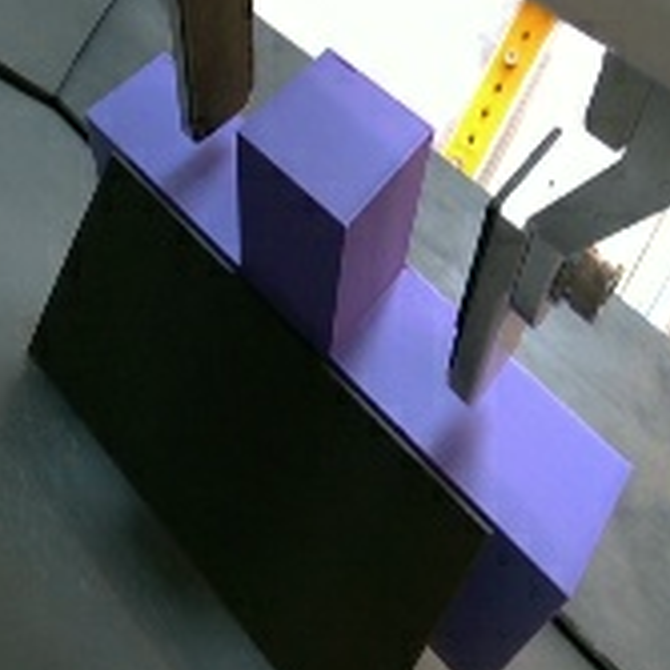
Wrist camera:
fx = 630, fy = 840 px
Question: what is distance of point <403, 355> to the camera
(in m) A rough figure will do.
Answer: Roughly 0.15 meters from the viewpoint.

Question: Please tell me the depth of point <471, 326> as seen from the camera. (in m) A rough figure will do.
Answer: About 0.12 meters from the camera.

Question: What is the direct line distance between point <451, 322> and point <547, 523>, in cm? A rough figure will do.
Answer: Best guess: 4 centimeters.

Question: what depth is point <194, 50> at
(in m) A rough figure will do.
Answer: That's 0.14 meters.

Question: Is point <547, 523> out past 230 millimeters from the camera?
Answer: No.

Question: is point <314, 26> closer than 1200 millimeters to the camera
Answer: Yes.

